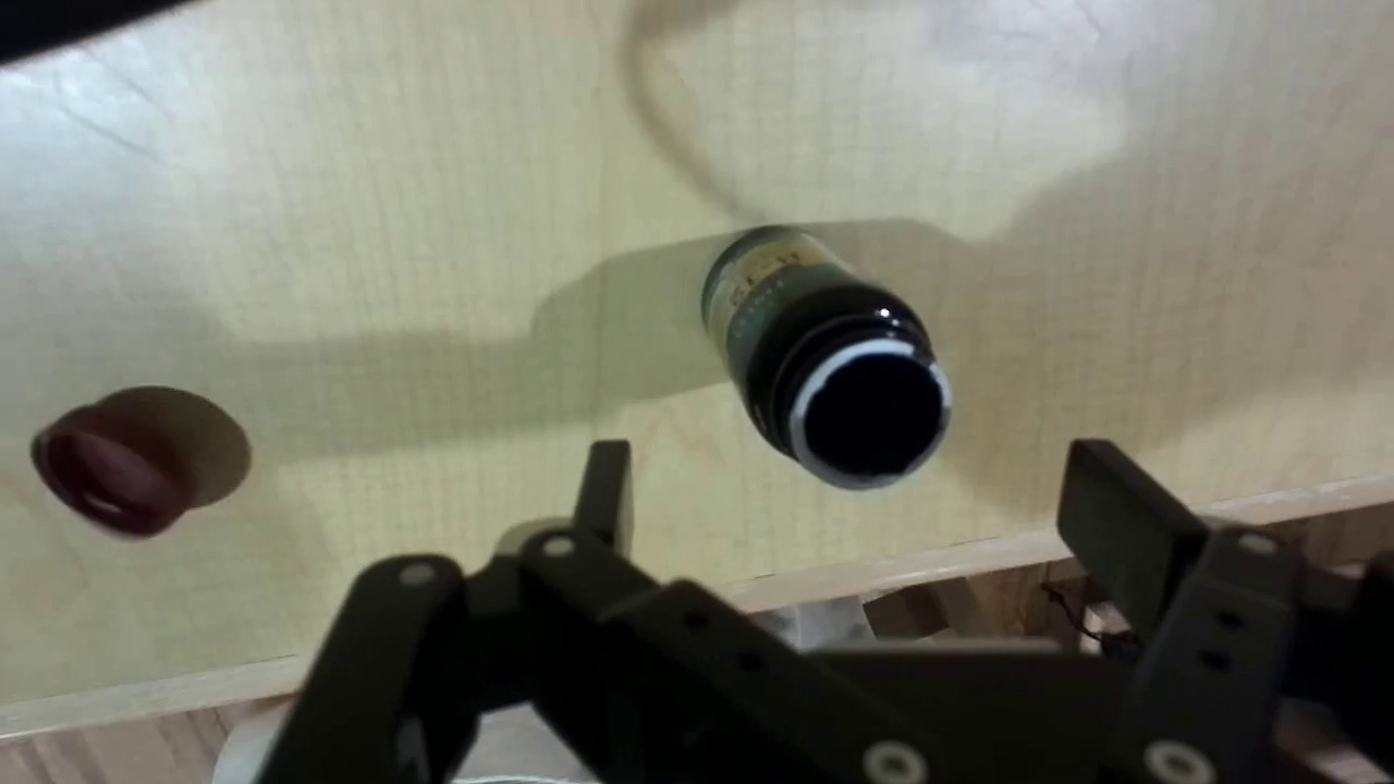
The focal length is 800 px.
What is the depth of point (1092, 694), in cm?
9.0
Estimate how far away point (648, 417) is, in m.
0.26
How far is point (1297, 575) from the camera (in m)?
0.11
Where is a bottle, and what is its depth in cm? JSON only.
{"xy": [778, 299], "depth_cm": 20.1}
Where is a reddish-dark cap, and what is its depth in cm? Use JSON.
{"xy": [114, 474], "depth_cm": 22.4}
